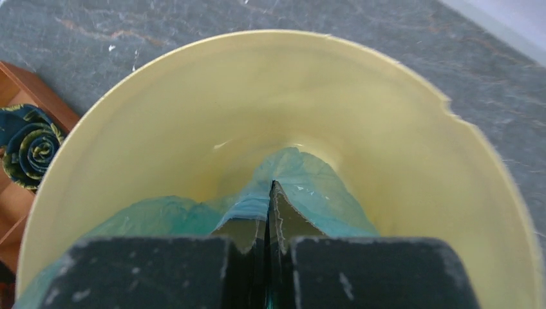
As far as I can tell, the spot at pixel <403, 166> is 0.167 m from the camera.
The Euclidean distance from the spot at pixel <432, 131> to the spot at pixel <190, 98> measures 0.135 m.
Seen from the camera, the spot at pixel <102, 23> lies at a depth of 0.401 m.
The vector from the spot at pixel <482, 58> to the spot at pixel <167, 266> has a length of 0.457 m.
The depth of the spot at pixel <337, 17> is 0.377 m.
Of the spot at pixel <482, 58> and the spot at pixel <432, 131>, the camera is farther from the spot at pixel <482, 58>.
